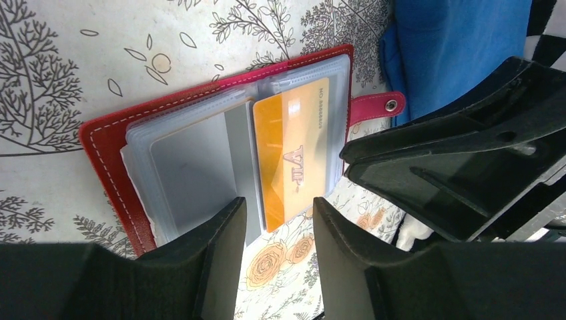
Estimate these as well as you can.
To get the blue cloth at x=450, y=38 over to the tan-yellow credit card, would it have to go right or left in the image?
left

Moving the tan-yellow credit card so it sits at the blue cloth at x=450, y=38: farther from the camera, or closer to the camera?
farther

